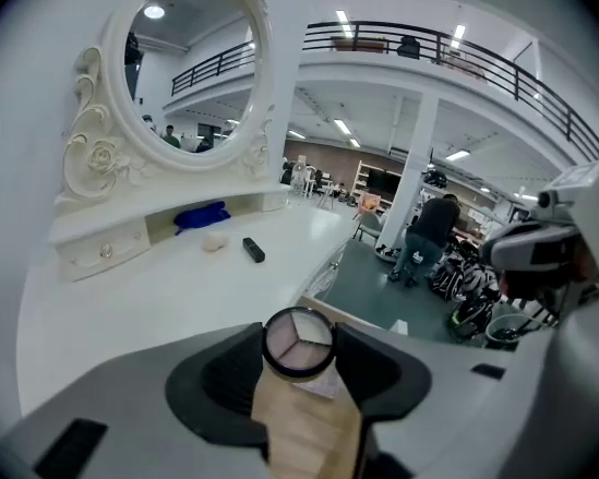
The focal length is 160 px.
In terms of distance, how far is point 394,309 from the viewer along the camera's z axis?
136.0cm

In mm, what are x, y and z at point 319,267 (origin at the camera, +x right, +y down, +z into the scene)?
(43, 61, 351)

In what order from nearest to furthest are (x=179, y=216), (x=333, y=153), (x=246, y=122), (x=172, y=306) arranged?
(x=172, y=306) → (x=179, y=216) → (x=246, y=122) → (x=333, y=153)

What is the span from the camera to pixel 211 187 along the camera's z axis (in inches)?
17.33

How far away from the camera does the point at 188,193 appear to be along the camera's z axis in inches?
13.81

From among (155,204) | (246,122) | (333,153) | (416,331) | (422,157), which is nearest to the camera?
(155,204)

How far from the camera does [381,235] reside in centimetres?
246.1

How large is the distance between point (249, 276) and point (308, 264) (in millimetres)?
125

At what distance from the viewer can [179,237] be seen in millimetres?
340

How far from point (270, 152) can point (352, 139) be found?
458.4 cm

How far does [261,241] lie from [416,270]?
1.936 meters

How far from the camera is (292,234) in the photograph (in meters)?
0.470

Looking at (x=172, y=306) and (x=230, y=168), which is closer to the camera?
(x=172, y=306)

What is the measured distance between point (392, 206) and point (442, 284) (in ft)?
4.190

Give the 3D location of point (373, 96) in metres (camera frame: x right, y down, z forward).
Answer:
(1.373, -2.654, 2.345)

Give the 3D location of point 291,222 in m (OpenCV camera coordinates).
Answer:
(-0.026, -0.060, 0.563)

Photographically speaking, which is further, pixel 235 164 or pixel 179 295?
pixel 235 164

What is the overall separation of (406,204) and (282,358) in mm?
2634

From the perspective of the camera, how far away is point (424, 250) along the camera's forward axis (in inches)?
56.93

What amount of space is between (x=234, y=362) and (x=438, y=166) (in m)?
3.398

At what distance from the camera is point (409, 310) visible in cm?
136.0

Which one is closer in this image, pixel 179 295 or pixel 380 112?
pixel 179 295

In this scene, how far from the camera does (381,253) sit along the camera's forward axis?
2332 mm
